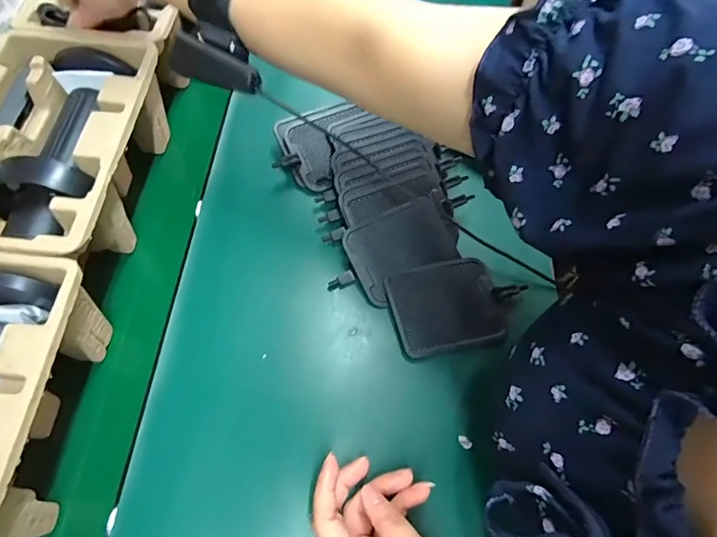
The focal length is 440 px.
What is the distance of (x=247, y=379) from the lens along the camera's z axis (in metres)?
0.438

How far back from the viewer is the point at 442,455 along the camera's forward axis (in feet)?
1.246

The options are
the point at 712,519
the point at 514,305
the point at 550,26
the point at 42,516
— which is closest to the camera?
the point at 712,519

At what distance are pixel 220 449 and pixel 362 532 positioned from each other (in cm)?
15.4

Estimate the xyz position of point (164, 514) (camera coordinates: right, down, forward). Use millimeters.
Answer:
(-152, 193, 336)

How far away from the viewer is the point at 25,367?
253mm

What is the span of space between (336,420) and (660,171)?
0.342 meters

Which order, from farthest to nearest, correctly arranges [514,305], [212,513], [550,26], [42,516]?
[514,305] > [212,513] > [42,516] > [550,26]

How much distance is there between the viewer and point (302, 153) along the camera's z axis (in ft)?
1.488

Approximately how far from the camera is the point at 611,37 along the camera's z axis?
0.676 feet

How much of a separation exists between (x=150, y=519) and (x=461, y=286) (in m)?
0.320

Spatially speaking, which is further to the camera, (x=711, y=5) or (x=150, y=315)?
(x=150, y=315)

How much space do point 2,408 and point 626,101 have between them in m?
0.360

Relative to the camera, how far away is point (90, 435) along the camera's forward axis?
361 millimetres

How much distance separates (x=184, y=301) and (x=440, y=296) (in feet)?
0.832

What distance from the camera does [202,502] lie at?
13.98 inches

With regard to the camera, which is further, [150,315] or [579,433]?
[150,315]

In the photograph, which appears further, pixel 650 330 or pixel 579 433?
pixel 579 433

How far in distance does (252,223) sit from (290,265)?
6.2cm

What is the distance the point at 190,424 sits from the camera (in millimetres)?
395

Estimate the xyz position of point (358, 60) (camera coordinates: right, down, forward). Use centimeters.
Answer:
(-0.1, -14.3, 30.2)

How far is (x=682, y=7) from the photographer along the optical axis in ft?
0.649

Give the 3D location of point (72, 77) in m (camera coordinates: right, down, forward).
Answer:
(-0.263, -0.176, 0.377)
